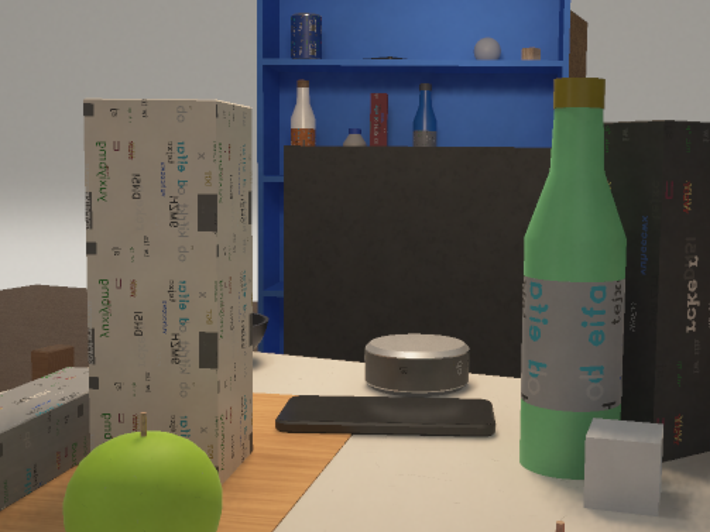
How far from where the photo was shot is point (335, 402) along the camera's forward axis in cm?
66.3

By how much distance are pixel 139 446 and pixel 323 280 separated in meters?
0.729

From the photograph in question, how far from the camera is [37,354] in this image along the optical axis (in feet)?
9.126

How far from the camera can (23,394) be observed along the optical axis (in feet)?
1.835

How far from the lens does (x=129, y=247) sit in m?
0.506

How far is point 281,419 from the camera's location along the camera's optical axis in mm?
621

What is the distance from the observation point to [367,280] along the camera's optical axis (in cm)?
109.5

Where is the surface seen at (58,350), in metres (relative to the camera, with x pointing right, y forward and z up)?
(-0.873, 2.803, -0.250)

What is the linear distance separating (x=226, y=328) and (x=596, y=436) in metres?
0.210

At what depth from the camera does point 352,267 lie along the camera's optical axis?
43.39 inches

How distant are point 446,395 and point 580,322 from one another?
22.2cm

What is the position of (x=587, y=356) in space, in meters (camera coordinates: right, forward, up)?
(0.133, 0.518, -0.052)

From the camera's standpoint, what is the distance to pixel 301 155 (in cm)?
111.7
